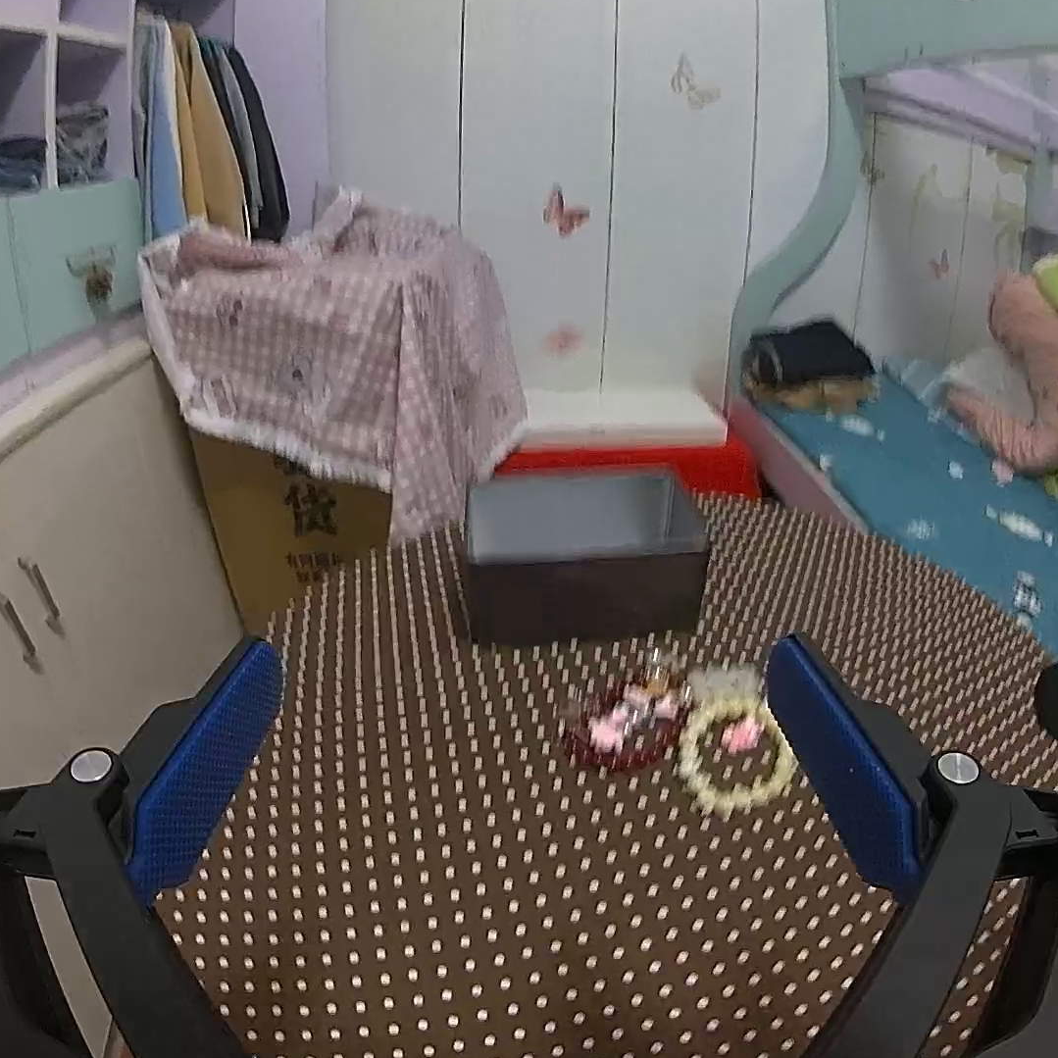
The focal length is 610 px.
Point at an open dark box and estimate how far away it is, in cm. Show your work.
Position in the image: (585, 564)
Opposite edges: (463, 561), (708, 555)
Apparent size = sqrt((708 - 463)^2 + (561 - 555)^2) = 245 px
Physical size: about 14.0 cm
Depth = focal length * physical size / apparent size = 610 * 14.0 / 245 = 34.9 cm
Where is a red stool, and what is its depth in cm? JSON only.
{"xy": [625, 451], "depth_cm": 145.0}
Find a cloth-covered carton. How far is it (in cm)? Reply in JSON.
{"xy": [321, 373], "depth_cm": 88.3}
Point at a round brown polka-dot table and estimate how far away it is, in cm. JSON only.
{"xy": [428, 892], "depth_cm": 21.4}
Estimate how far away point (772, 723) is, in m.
0.293
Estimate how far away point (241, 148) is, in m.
1.131
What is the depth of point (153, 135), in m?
0.849
